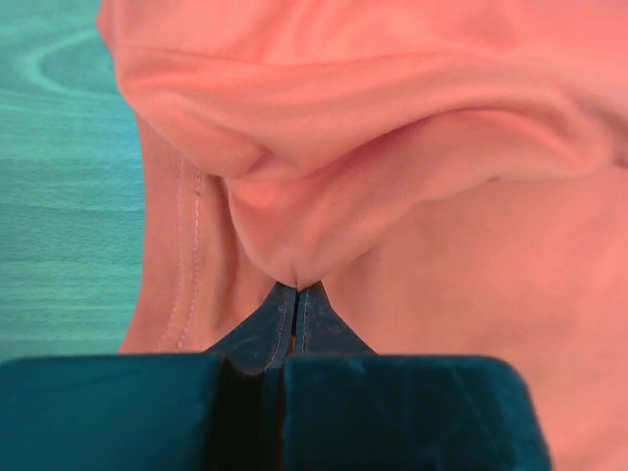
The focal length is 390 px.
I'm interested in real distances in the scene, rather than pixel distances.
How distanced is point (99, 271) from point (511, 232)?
0.20 m

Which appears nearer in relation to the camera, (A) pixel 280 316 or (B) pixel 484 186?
(A) pixel 280 316

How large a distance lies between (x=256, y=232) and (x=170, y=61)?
0.226 ft

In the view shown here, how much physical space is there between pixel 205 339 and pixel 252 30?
134 mm

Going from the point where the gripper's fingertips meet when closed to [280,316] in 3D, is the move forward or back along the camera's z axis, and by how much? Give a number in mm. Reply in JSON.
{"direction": "back", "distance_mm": 49}

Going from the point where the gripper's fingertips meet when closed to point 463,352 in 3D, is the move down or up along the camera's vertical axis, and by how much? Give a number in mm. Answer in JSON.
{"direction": "down", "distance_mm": 37}

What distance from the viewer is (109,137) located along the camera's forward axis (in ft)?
0.57

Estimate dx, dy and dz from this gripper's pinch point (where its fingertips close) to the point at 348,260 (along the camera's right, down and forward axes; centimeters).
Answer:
(1.9, -0.8, 1.0)

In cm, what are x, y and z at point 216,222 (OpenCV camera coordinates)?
(-4.4, -0.8, 17.0)

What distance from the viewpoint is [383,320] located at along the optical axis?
18.0cm

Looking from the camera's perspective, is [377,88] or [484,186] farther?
[484,186]

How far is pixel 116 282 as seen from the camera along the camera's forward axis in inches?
7.44

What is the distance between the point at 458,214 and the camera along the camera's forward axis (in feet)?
0.56

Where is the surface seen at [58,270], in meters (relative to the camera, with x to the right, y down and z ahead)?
(-0.128, 0.015, 0.189)

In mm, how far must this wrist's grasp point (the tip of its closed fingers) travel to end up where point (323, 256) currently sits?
13

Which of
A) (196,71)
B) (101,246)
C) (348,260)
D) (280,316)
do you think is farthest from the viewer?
(101,246)

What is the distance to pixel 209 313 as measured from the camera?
0.18 m

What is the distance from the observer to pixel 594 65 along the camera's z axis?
0.15 metres

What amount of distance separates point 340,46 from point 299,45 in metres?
0.01

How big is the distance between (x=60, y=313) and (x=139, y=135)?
0.10 metres

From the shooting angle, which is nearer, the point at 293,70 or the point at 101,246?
the point at 293,70

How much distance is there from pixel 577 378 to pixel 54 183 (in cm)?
26.8

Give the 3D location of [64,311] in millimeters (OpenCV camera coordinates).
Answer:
(-128, 36, 193)

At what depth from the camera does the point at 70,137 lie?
0.18 m

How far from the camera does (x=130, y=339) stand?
0.605 feet

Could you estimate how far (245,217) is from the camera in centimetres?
15.9

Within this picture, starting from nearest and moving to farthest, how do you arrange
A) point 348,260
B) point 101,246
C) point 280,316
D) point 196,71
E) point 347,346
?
1. point 347,346
2. point 280,316
3. point 196,71
4. point 348,260
5. point 101,246
